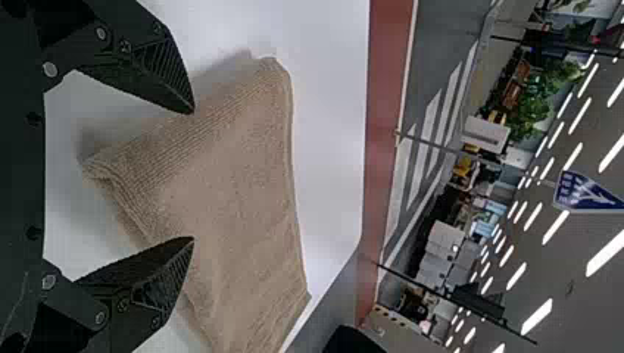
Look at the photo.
| pixel 414,250 depth estimate | 28.4 feet |
| pixel 364,303 camera range | 18.8 feet |
| pixel 412,209 depth estimate | 20.6 feet |
